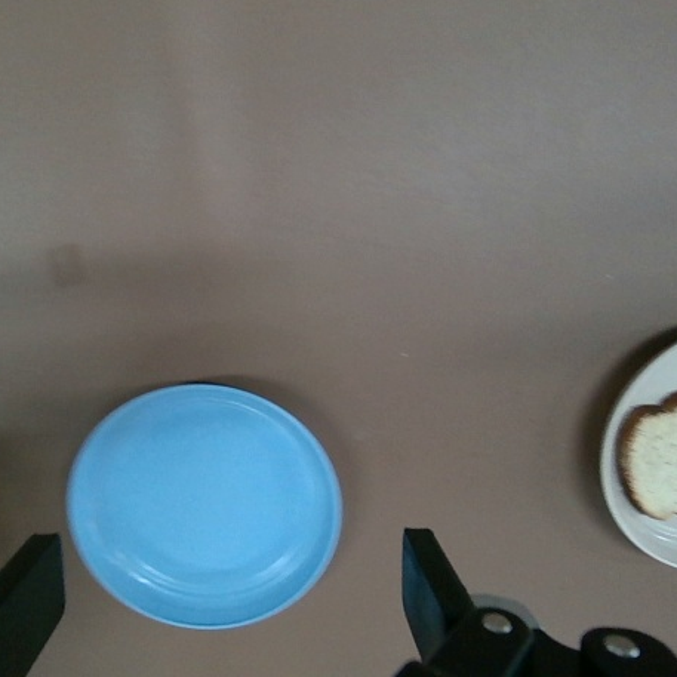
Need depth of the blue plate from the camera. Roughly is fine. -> 44 cm
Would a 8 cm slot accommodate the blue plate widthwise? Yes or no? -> No
